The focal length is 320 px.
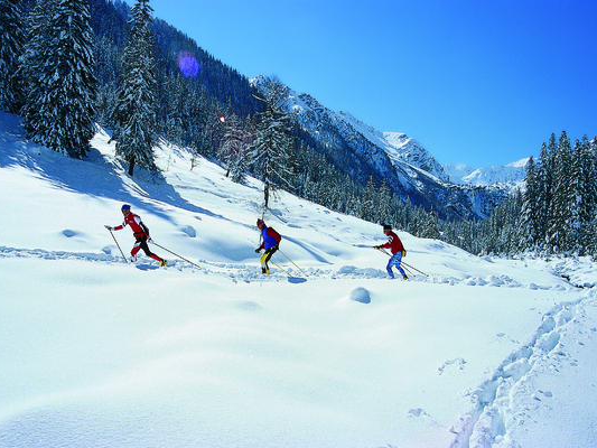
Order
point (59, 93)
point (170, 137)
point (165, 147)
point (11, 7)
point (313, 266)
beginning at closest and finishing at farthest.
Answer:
point (313, 266) → point (59, 93) → point (11, 7) → point (165, 147) → point (170, 137)

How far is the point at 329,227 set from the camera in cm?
2846

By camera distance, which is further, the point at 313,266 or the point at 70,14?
the point at 70,14

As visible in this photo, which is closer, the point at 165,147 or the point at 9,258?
the point at 9,258

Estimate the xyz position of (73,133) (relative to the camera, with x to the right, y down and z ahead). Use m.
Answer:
(-16.63, -6.65, 23.03)

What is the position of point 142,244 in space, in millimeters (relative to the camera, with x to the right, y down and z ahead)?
(-4965, 654, 10011)

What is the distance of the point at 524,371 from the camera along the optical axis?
4363 mm

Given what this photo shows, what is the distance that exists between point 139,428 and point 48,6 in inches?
1382

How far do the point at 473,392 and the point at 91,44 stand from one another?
31.8 m

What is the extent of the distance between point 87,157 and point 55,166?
4969 millimetres

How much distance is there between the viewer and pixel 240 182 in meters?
44.7

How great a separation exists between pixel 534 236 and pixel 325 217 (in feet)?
109

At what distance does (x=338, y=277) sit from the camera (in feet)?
35.0

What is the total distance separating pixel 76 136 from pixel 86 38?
7.39 m

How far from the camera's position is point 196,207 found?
23758mm

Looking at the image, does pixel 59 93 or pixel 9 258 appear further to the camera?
pixel 59 93

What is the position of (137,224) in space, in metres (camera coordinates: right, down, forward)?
(-5.14, 0.01, 10.00)

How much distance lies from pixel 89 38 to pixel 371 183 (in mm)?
64935

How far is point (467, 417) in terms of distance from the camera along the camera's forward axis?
3.42 m

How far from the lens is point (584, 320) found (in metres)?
5.87

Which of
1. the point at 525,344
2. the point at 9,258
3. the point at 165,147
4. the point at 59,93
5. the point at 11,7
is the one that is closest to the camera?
the point at 525,344

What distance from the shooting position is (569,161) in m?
41.1

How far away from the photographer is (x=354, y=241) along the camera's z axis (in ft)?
82.9
